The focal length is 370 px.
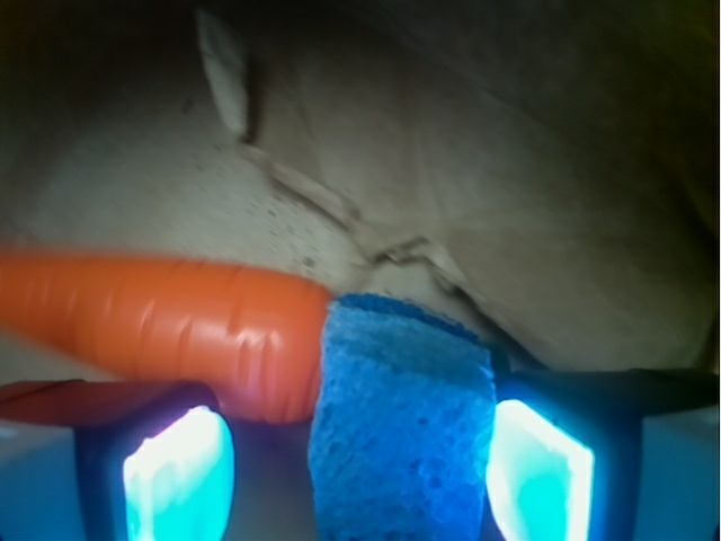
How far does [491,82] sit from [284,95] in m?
0.05

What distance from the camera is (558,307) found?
0.281 feet

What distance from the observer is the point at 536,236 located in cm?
9.1

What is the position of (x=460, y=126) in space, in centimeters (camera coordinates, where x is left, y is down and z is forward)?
(-3.1, -3.9, 9.5)

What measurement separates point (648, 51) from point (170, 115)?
0.12 m

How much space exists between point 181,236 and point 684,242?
5.10 inches

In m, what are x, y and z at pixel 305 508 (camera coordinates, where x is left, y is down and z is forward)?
(0.008, 0.052, 0.081)

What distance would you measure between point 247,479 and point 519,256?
8.2 centimetres

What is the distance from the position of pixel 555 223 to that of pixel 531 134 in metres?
0.03

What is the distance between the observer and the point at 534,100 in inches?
3.70

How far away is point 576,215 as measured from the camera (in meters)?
0.09

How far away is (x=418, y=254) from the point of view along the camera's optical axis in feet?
0.29

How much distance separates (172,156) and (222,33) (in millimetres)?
34

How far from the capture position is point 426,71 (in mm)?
96

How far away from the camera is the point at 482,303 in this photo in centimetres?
8.3

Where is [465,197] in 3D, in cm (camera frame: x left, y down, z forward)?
(-3.1, -2.0, 9.3)

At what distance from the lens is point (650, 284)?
0.288ft

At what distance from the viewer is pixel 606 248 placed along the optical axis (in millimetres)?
90
